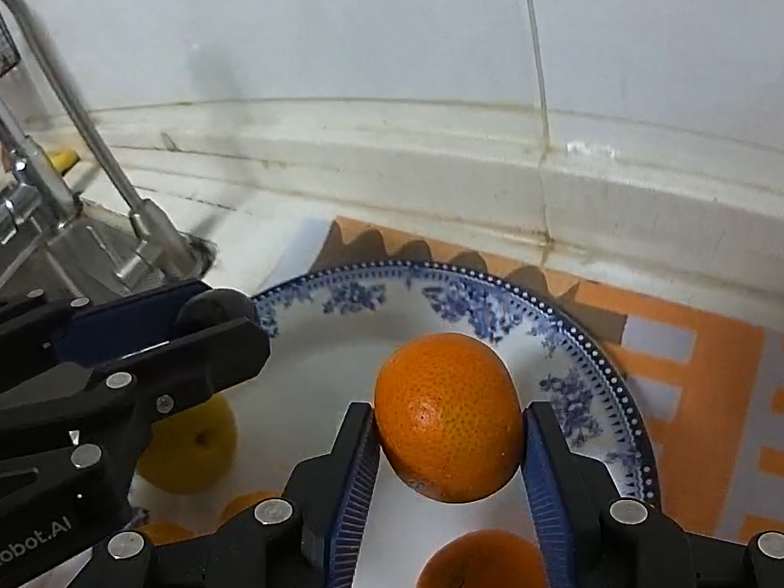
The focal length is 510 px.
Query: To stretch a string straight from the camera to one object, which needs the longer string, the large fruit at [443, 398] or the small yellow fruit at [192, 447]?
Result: the small yellow fruit
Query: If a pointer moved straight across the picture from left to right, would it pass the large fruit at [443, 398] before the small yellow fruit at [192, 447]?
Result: no
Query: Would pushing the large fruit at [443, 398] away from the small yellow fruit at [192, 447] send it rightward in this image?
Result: yes
